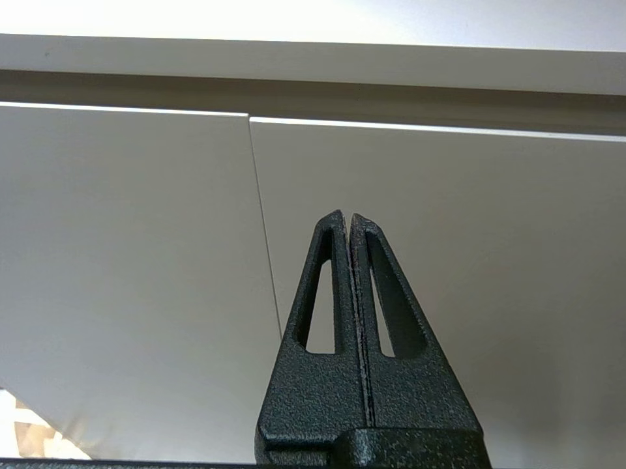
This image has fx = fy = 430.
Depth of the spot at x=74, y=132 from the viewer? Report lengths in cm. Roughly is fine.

29 centimeters

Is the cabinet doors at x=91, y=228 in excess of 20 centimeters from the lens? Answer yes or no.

Yes

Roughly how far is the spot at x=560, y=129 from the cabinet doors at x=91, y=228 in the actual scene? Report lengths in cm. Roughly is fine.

35 centimeters

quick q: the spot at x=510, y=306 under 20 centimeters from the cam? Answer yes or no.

No

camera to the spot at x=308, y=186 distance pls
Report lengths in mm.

293 millimeters

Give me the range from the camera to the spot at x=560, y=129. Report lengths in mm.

249 millimeters

